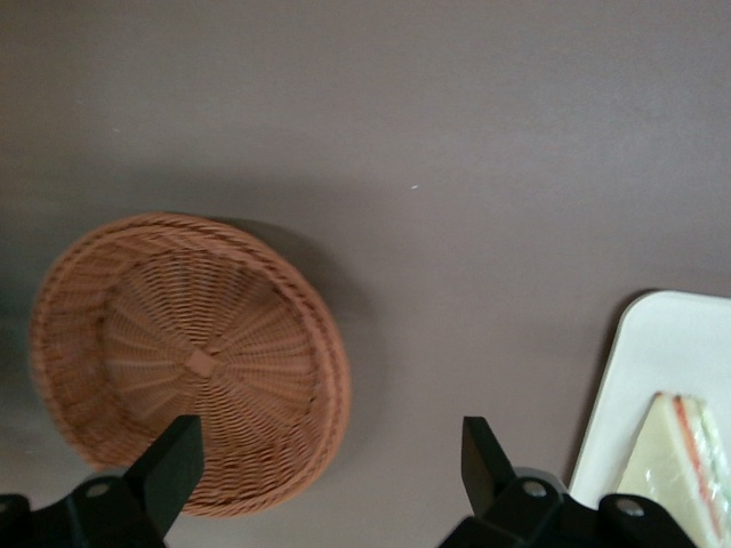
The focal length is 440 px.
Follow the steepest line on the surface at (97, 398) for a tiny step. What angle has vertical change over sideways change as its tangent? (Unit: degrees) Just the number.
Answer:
55
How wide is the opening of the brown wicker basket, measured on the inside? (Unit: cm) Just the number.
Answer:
27
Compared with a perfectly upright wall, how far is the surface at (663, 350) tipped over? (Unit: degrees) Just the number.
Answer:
89
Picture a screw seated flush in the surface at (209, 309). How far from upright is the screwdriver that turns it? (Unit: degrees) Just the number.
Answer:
2
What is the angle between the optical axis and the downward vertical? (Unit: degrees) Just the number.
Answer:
16
